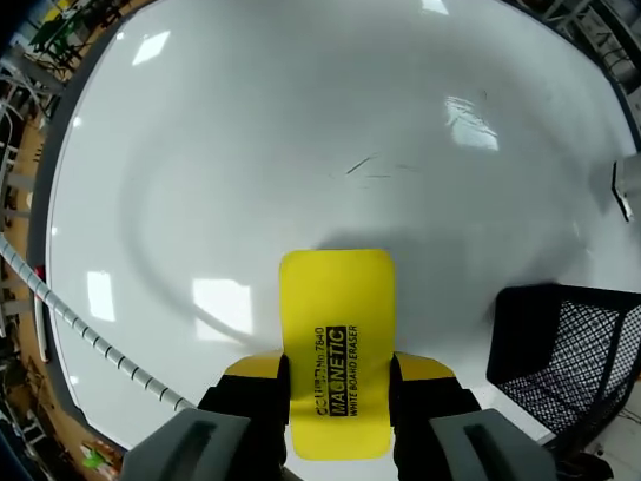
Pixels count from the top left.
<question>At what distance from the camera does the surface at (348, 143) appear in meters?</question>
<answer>around 0.14 m</answer>
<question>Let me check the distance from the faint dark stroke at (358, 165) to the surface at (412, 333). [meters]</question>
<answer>around 0.11 m</answer>
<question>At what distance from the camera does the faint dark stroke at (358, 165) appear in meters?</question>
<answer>around 0.14 m</answer>
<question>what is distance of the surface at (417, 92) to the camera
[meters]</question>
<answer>around 0.14 m</answer>
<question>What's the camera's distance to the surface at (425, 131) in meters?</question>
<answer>around 0.14 m</answer>
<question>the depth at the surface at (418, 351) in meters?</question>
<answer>around 0.13 m</answer>
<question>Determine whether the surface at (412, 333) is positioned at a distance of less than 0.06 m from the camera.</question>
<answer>no</answer>
